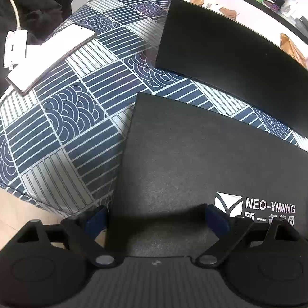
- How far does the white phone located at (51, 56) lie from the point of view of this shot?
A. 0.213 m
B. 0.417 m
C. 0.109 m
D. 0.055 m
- A
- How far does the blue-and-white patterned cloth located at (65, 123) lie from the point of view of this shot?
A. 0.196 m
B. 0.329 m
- A
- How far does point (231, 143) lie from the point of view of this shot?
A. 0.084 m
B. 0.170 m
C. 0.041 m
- B
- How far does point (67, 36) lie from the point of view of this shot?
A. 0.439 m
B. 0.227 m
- B
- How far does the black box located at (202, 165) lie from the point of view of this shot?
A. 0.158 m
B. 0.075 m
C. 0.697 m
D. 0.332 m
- A
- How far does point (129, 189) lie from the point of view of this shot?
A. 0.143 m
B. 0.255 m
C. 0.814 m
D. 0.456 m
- A
